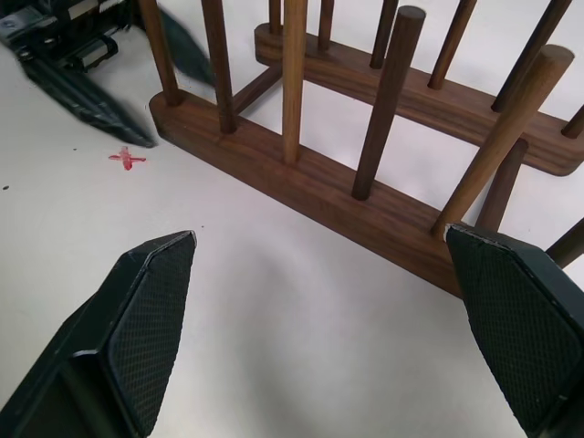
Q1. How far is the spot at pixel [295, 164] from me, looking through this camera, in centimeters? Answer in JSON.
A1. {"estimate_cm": 17.5}

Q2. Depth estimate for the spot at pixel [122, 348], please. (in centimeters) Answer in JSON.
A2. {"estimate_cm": 6.1}

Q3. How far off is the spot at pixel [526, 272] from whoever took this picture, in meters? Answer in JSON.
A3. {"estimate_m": 0.070}

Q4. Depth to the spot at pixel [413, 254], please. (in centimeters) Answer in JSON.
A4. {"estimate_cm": 15.4}

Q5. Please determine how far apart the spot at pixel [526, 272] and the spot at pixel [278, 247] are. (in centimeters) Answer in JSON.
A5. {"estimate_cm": 11.2}

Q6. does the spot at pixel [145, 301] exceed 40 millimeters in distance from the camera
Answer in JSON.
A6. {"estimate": true}

